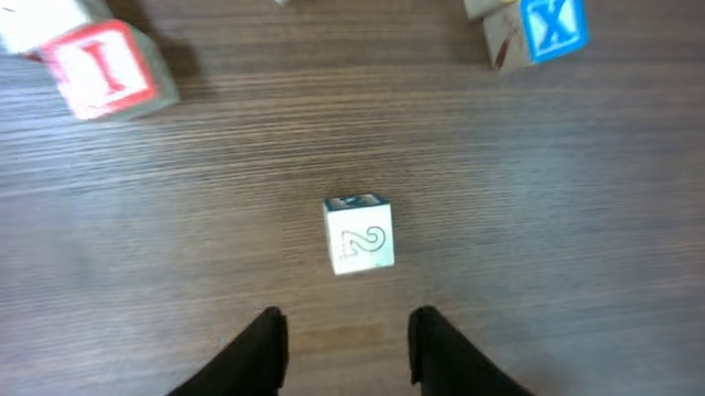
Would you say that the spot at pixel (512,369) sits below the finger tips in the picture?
yes
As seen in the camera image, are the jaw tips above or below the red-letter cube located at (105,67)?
below
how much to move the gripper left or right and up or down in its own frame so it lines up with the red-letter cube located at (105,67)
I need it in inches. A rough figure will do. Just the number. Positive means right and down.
(-4, -2)
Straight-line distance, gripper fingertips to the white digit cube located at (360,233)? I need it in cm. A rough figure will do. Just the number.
7
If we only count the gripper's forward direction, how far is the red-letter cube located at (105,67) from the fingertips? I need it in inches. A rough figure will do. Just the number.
3
